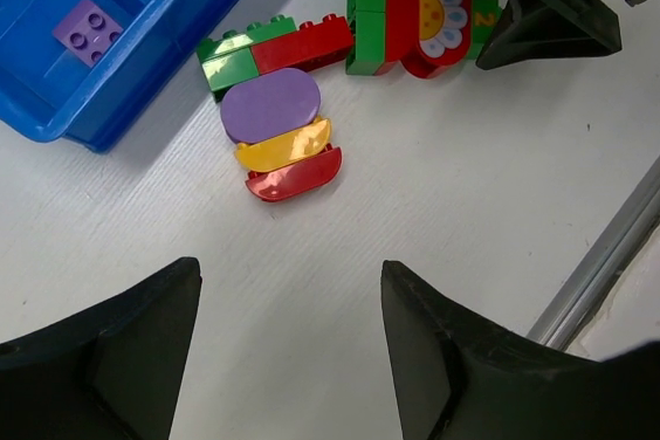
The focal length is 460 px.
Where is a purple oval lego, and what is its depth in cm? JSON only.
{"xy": [273, 103], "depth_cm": 28.5}
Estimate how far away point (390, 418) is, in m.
0.330
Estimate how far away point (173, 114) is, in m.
0.309
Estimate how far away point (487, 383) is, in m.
0.062
